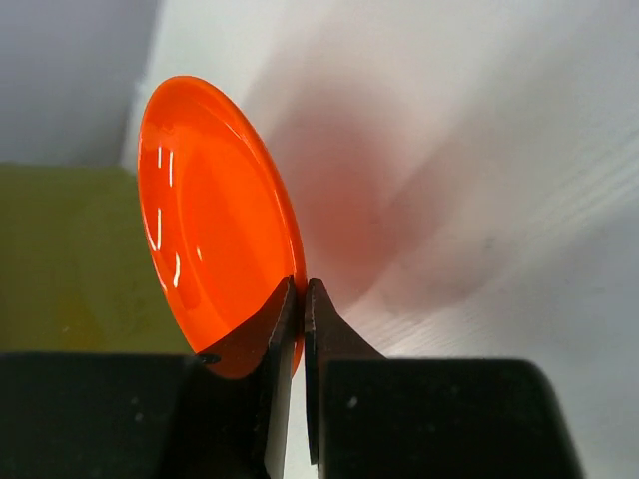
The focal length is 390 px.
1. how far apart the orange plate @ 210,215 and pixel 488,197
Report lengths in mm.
About 139 mm.
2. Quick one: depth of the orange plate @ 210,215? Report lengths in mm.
About 213 mm.
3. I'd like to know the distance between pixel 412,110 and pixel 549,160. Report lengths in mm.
About 65 mm.
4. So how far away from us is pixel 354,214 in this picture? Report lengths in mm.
About 216 mm.
